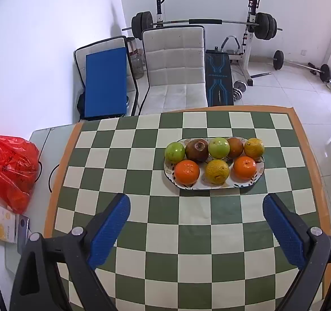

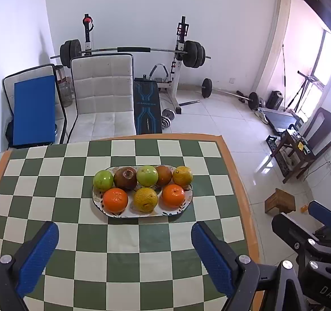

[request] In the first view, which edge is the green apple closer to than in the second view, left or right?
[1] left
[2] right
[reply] 2
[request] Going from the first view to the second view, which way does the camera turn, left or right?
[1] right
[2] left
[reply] 1
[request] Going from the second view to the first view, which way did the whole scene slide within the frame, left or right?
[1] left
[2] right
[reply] 2
